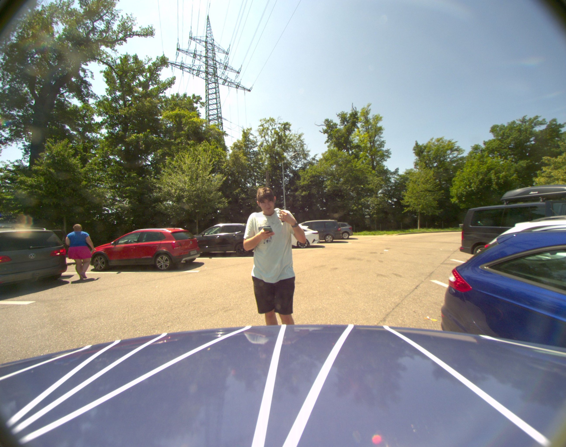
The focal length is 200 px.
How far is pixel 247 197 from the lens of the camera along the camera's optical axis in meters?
23.9

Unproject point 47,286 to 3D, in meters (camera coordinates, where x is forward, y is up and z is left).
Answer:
(5.93, -1.82, 7.04)

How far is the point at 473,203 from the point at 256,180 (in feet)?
95.7

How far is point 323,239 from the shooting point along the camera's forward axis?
14.7 metres

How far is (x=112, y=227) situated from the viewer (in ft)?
62.0

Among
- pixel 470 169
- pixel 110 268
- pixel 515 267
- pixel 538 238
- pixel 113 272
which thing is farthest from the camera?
pixel 470 169

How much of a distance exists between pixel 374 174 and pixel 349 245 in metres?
21.4

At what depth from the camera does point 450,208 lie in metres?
37.1

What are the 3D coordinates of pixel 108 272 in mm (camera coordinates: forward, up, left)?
(7504, -1770, 6618)

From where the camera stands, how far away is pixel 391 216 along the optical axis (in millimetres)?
34678

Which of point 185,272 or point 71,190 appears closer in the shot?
point 185,272

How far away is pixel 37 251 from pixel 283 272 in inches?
301

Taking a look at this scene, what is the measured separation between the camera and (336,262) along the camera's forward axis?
8.24m

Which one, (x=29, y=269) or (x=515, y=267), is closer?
(x=515, y=267)

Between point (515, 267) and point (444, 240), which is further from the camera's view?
point (444, 240)

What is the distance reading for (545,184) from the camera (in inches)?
598

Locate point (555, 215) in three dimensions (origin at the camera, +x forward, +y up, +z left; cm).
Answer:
(426, 21, -582)

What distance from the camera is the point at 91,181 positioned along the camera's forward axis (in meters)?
12.7

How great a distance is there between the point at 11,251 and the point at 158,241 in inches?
129

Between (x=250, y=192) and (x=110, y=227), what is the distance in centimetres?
1416

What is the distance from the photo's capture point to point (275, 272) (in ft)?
6.51

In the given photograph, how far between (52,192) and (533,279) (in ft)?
58.2

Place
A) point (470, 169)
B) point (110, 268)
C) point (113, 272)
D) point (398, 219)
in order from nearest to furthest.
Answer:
point (110, 268) < point (113, 272) < point (470, 169) < point (398, 219)
